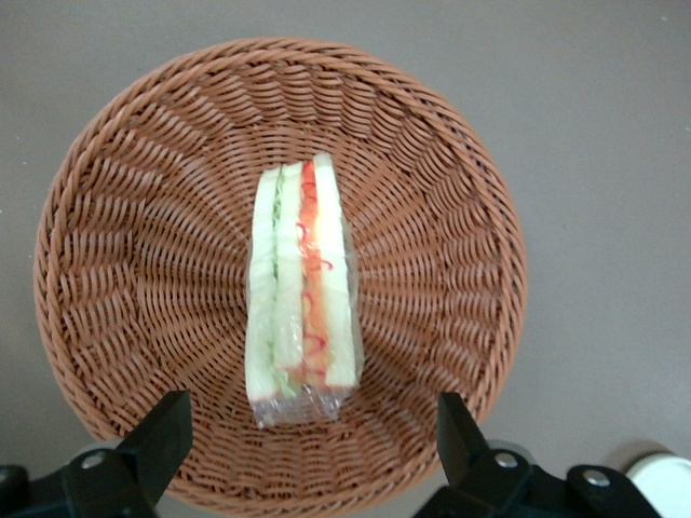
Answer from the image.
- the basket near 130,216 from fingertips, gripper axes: 13.2 cm to the left; 6.5 cm up; 12.7 cm forward
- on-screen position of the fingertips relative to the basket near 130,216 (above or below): below
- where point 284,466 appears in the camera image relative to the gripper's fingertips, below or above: below
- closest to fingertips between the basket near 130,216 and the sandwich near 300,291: sandwich
